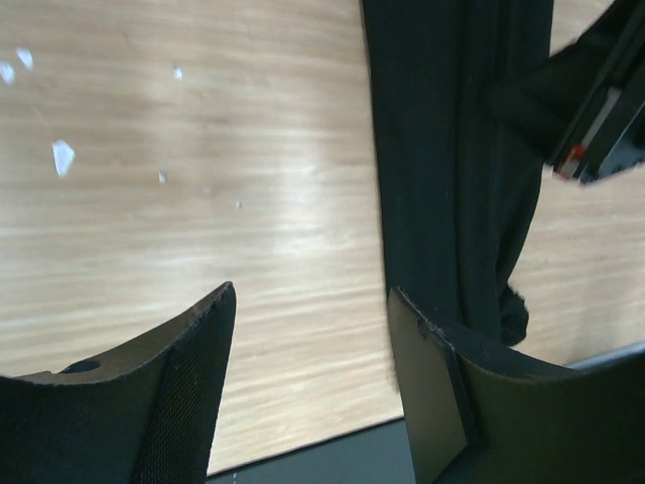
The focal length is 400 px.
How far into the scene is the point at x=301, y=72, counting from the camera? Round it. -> 23cm.
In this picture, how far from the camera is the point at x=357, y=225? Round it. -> 28cm.
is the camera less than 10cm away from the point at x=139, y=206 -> No.
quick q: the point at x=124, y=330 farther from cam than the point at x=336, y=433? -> No.
